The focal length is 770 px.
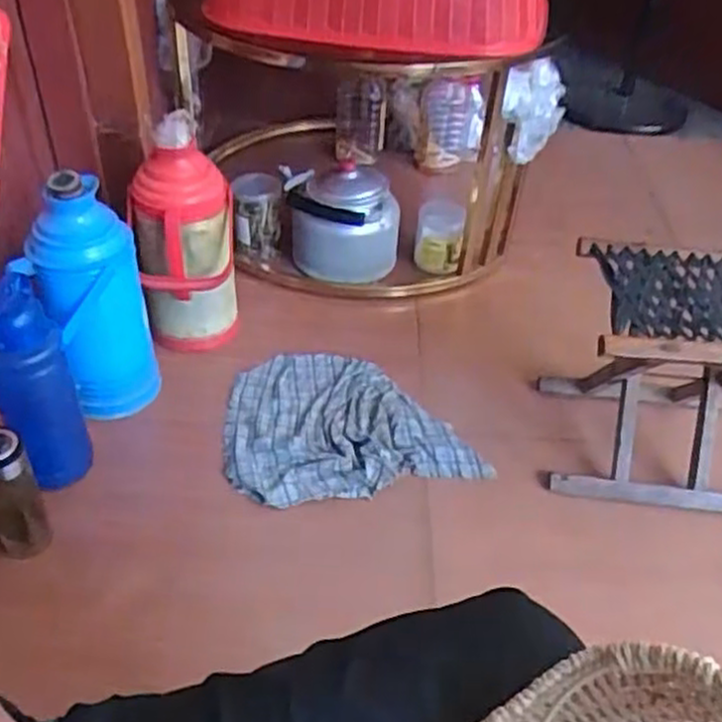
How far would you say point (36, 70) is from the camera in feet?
3.788

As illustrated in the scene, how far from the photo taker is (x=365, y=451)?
1143mm

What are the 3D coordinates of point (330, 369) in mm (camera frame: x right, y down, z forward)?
(-51, 16, 1280)

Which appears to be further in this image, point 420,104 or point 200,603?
point 420,104

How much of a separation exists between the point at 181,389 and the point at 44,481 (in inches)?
10.37

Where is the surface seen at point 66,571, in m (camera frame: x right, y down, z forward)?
(-0.382, 0.275, 0.980)

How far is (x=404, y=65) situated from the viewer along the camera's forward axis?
45.58 inches

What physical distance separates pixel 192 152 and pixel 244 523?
53.3cm

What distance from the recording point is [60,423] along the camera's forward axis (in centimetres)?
103.3

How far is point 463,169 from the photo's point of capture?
1784mm

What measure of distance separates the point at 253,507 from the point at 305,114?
1063 mm

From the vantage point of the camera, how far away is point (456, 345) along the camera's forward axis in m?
1.388

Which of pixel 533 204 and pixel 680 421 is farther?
pixel 533 204

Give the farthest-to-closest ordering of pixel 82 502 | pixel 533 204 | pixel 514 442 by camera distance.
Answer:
pixel 533 204 → pixel 514 442 → pixel 82 502

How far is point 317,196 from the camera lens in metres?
1.381

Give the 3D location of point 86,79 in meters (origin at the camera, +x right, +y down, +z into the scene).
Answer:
(-0.418, -0.426, 1.176)

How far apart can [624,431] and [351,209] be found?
597mm

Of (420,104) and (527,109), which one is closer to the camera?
(527,109)

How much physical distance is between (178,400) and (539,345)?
24.58 inches

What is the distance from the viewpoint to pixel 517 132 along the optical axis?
1343 millimetres

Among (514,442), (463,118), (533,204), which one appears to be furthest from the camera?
(463,118)

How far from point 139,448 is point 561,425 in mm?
665

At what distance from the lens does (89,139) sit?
122.6 centimetres
